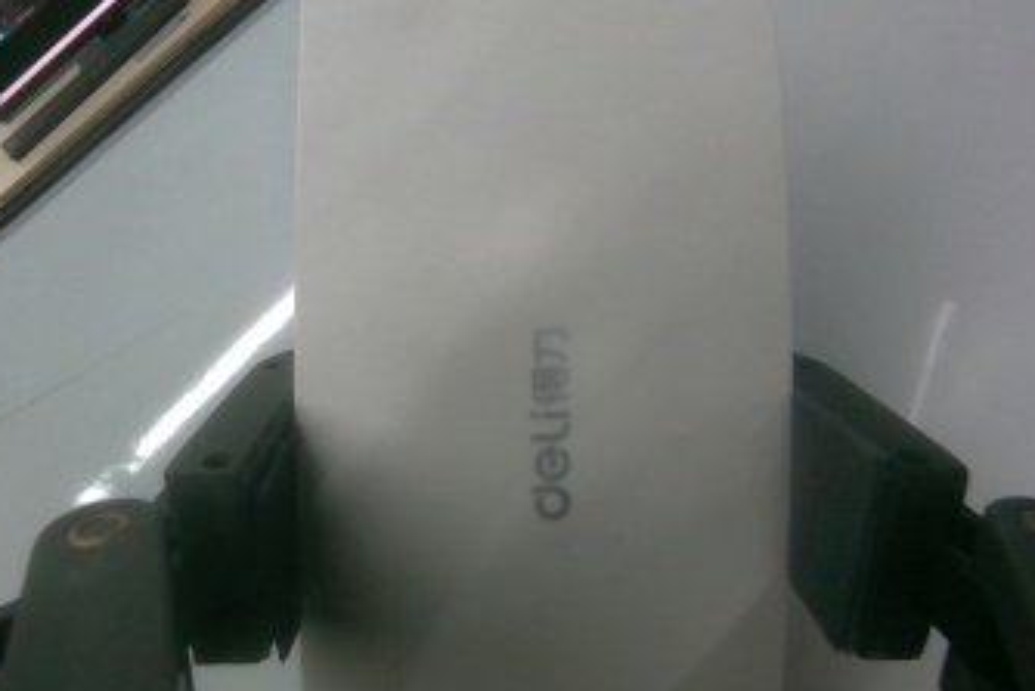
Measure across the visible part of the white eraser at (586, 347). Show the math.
True span ≈ 6.3 cm
Opposite edges: (299, 347), (788, 347)
Span in pixels = 788 - 299 = 489 px
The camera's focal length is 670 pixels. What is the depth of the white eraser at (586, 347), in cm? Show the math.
Depth = focal length · true span / span in pixels = 670 · 6.3 / 489 = 8.6 cm
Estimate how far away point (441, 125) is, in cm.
8.9
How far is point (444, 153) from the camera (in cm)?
8.8
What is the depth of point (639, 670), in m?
0.084
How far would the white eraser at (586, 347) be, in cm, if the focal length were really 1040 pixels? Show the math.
Depth = focal length · true span / span in pixels = 1040 · 6.3 / 489 = 13.4 cm
